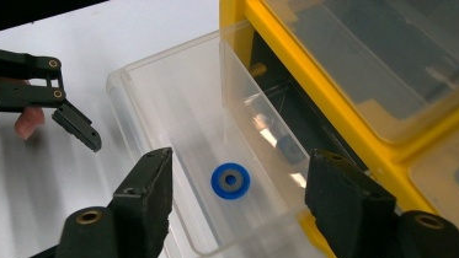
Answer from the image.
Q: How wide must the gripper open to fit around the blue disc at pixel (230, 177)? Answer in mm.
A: around 28 millimeters
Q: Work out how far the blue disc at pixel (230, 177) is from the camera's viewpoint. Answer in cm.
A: around 20.2 centimeters
